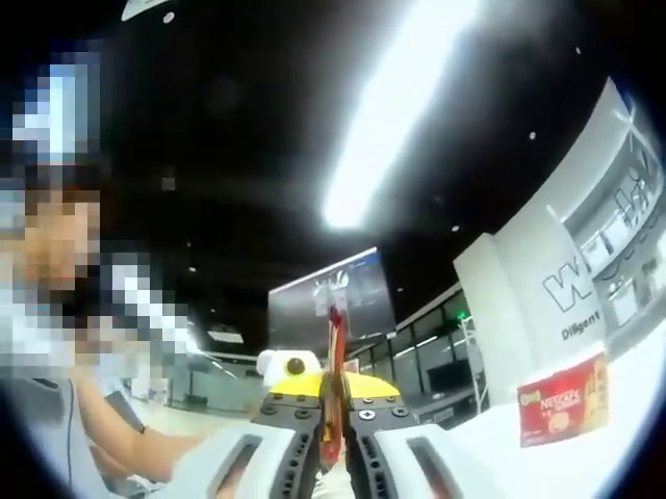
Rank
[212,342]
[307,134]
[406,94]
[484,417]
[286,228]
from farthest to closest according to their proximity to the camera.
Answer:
[212,342] → [286,228] → [307,134] → [406,94] → [484,417]

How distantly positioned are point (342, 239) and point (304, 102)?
1.578 m

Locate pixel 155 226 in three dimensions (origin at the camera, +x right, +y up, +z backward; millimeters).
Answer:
(-2237, 541, -2048)

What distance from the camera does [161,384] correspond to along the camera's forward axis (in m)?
3.676

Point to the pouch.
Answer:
(334, 385)

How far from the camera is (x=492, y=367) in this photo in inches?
75.48

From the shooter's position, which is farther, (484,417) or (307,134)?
(307,134)

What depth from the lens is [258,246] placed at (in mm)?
2559

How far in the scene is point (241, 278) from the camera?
3.011 m

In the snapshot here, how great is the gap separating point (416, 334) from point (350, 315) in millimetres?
4035

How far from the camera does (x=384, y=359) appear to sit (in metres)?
5.101

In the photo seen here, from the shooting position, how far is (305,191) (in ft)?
6.620

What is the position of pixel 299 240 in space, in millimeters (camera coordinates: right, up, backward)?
(-406, 331, -2525)

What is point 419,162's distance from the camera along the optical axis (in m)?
1.755

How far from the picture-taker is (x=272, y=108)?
4.419ft

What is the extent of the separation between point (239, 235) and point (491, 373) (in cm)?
343.7

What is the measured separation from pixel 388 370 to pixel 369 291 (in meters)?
4.889

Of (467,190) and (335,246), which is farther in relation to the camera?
(335,246)
